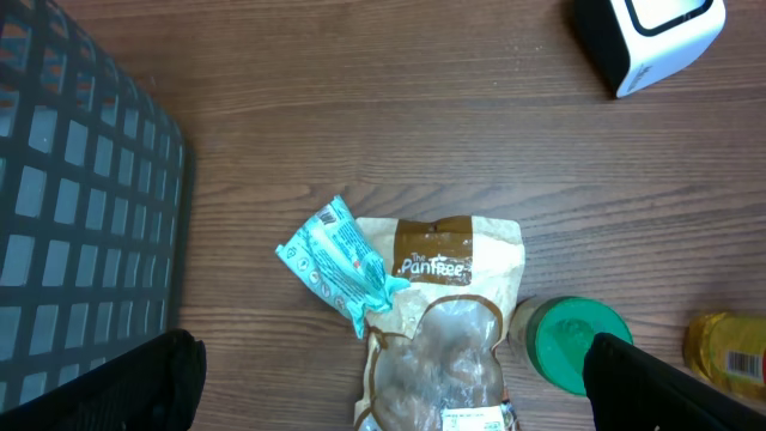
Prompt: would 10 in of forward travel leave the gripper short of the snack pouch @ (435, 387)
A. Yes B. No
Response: B. No

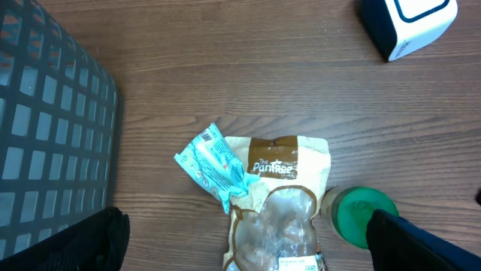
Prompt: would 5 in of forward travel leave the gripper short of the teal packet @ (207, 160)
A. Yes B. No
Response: A. Yes

